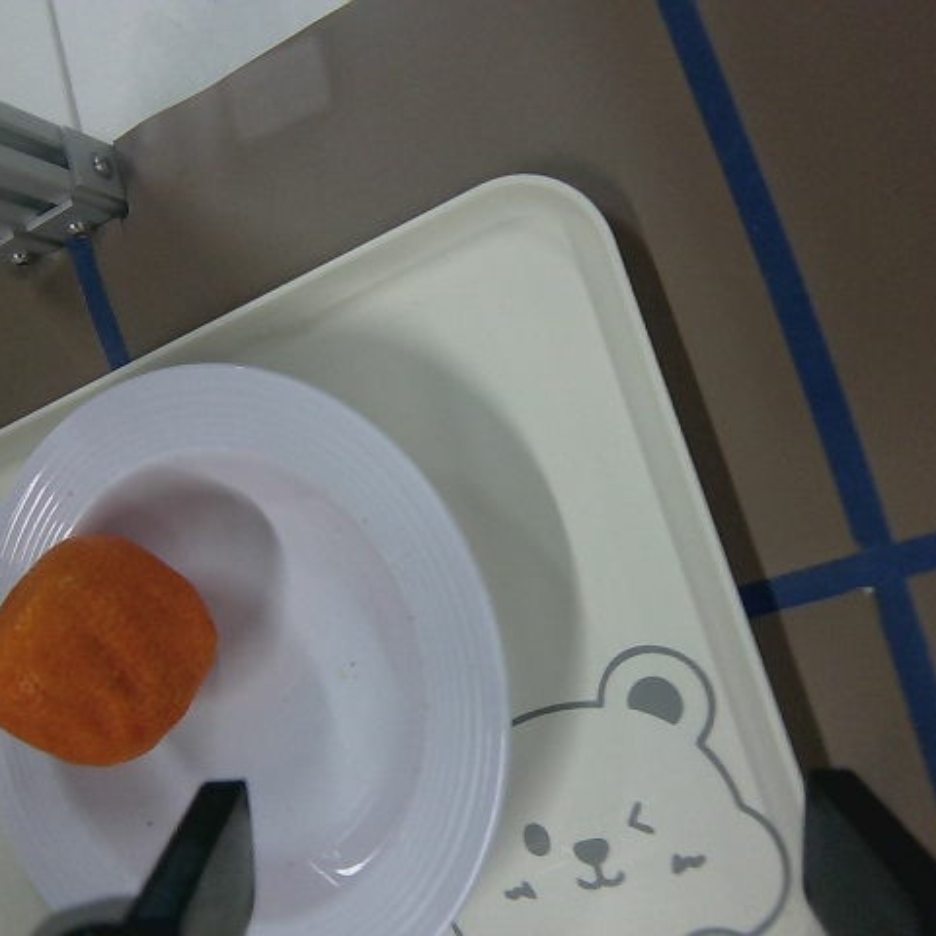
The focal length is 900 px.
Laterally, the orange lies away from the gripper tips by 0.125 metres left.
To line up with the white round plate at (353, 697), the gripper must shift left.
The range from the camera to the white round plate is 0.324 metres.
In the gripper's forward direction, the gap from the tips to the orange measures 0.122 metres.
